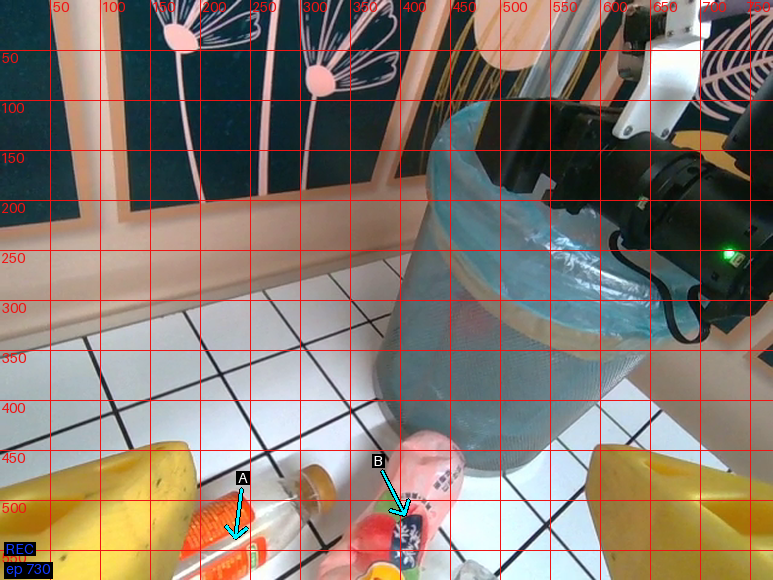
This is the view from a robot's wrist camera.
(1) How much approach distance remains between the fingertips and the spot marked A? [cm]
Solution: 15.0 cm.
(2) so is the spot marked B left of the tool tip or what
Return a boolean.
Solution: False
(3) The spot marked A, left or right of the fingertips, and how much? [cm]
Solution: Left: 10.5 cm.
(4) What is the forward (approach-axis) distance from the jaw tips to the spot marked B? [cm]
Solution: 18.9 cm.
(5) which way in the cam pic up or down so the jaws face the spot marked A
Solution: Down.
